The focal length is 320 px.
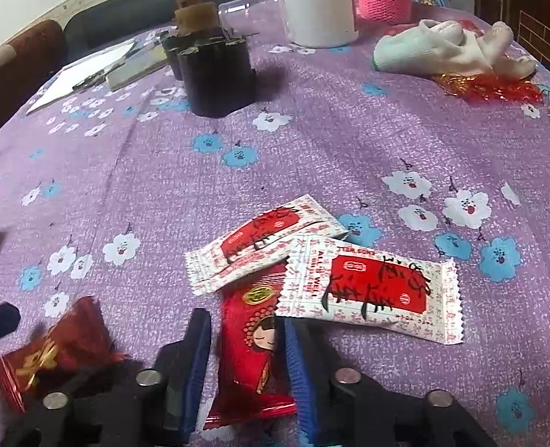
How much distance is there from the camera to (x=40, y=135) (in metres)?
0.315

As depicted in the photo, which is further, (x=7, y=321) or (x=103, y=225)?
(x=103, y=225)

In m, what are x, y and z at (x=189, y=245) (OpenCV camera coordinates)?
(-0.044, 0.012, 0.160)

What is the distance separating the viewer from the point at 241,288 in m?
0.128

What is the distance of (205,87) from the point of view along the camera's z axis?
219 mm

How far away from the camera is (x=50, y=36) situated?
116.1 cm

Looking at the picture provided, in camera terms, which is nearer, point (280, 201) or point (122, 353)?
point (122, 353)

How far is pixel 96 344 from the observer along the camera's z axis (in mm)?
121

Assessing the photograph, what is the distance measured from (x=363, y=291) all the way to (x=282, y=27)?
381mm

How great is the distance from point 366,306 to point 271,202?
81mm

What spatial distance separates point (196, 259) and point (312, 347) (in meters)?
0.076

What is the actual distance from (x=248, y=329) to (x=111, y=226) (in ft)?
0.395

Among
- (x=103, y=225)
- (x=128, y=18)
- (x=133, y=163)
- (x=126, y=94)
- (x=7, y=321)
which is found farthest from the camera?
(x=128, y=18)

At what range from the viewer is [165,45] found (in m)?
0.288

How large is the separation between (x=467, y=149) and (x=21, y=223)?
33.8cm

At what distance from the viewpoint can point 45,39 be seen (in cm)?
113.2

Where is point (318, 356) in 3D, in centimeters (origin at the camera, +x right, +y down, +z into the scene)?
(1.4, 3.9, 8.8)

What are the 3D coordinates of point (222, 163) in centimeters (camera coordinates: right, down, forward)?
(-3.4, -3.9, 20.0)

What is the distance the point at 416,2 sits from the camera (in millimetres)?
372

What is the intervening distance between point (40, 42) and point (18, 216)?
1633 mm

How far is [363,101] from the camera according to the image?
0.208 m

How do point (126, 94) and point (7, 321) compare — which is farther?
point (126, 94)

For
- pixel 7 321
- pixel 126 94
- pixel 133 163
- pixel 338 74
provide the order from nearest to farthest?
pixel 7 321 < pixel 133 163 < pixel 338 74 < pixel 126 94
